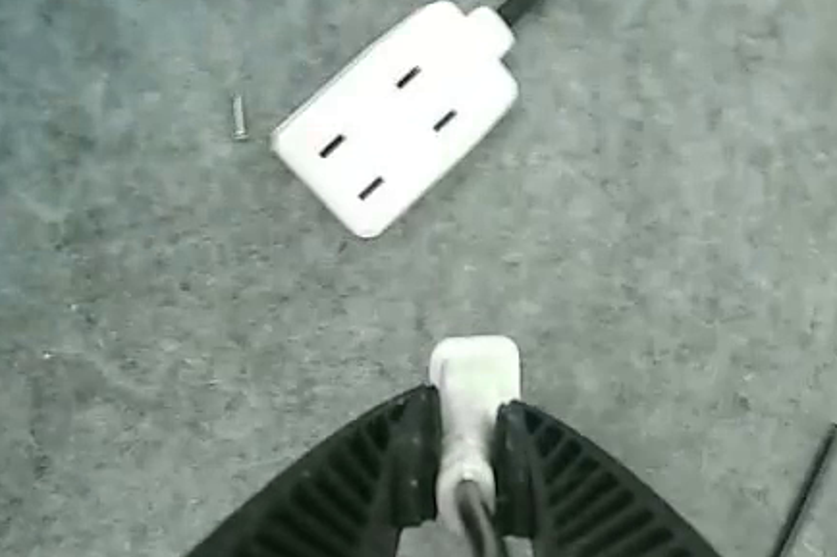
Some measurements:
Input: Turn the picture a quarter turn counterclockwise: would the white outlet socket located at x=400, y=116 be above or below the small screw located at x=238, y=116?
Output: above
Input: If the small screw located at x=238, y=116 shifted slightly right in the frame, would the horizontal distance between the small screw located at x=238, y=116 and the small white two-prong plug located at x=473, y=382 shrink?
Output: yes
